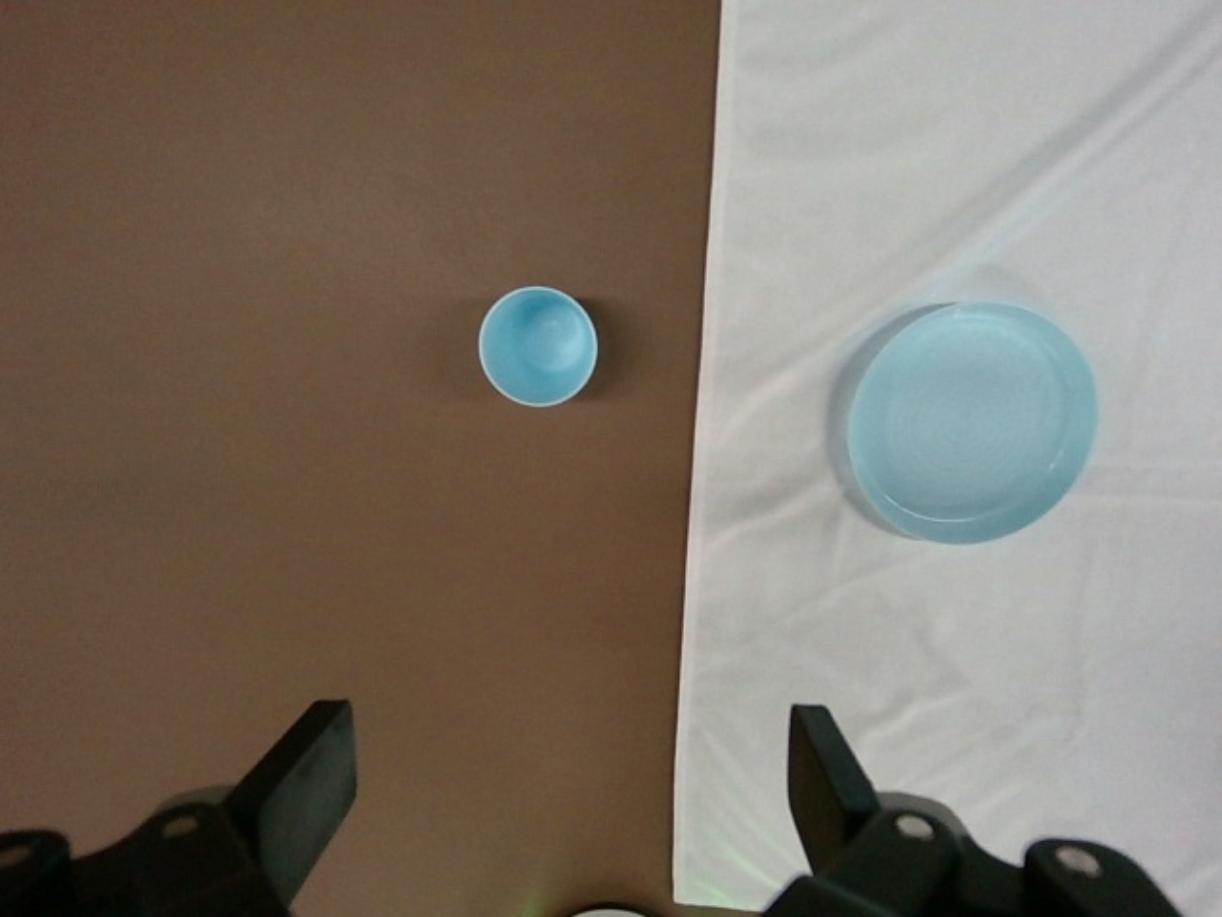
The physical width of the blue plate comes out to 20 cm.
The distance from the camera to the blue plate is 56 cm.
